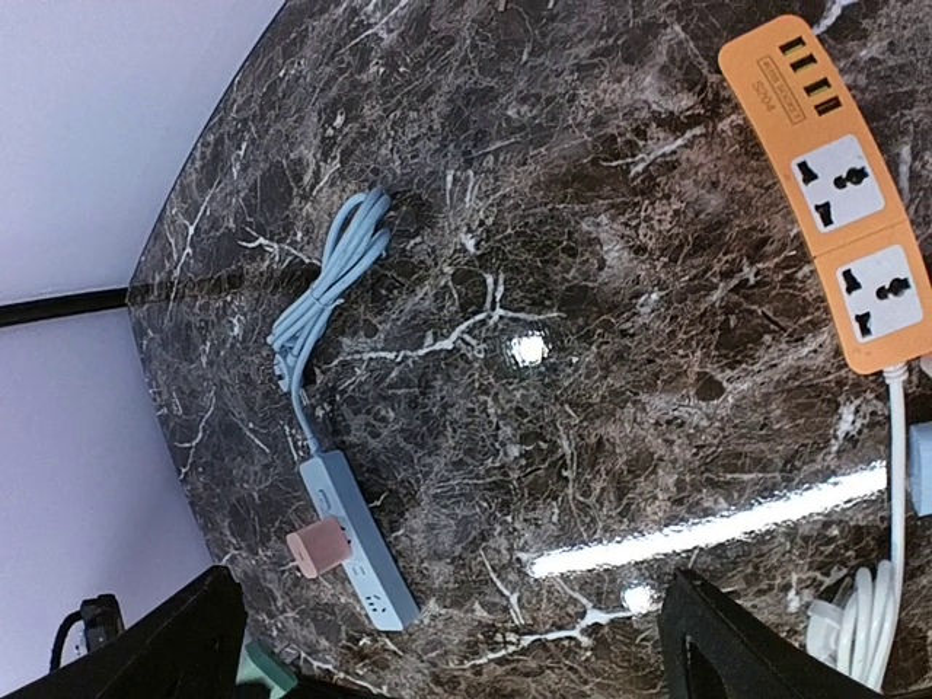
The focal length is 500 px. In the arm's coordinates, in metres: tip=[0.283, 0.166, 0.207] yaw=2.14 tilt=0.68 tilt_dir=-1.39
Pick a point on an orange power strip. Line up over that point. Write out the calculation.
Orange power strip: at (845, 219)
Where the gripper would land: (677, 387)
Offset right in the image ≈ 0.078 m
Offset up in the image ≈ 0.090 m
Image right, in the arm's axes = (cos(yaw), sin(yaw)) = (cos(2.14), sin(2.14)) = (-0.539, 0.842)
Image up, in the arm's axes = (-sin(yaw), cos(yaw)) = (-0.842, -0.539)
Move = offset right × image right + offset up × image up = 0.078 × (-0.539, 0.842) + 0.090 × (-0.842, -0.539) = (-0.118, 0.017) m
Target = tip + move = (0.283, 0.166) + (-0.118, 0.017) = (0.165, 0.183) m
Distance to move = √((-0.118)² + 0.017²) = 0.119 m
Lined up before the move (within 0.02 m)? 0.119 ≥ 0.02, so no
